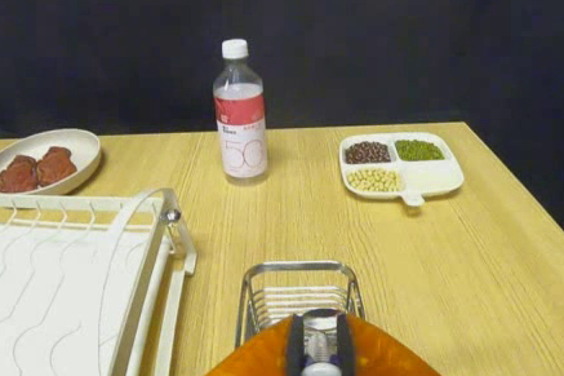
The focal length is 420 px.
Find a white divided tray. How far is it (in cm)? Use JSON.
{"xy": [403, 166], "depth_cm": 51.7}
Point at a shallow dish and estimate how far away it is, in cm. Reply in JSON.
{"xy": [41, 162], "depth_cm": 52.3}
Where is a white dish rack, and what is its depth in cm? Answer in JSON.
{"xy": [8, 297], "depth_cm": 29.3}
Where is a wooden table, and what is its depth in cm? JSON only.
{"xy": [511, 297], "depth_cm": 32.4}
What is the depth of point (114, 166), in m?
0.559
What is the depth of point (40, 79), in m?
0.664
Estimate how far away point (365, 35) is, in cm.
66.9
